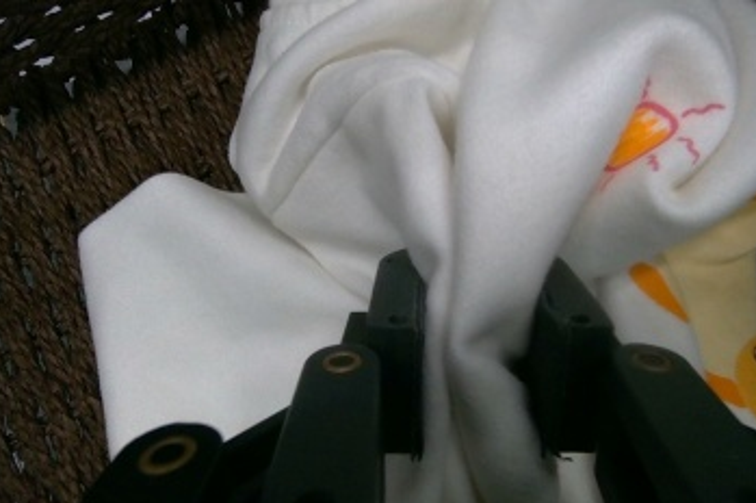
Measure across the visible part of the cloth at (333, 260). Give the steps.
True size: about 16.5 cm
Endpoints: (83, 260), (752, 260)
Size in pixels = 752 - 83 = 669 px
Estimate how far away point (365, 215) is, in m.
0.098
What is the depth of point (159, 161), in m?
0.150
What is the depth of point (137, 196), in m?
0.125
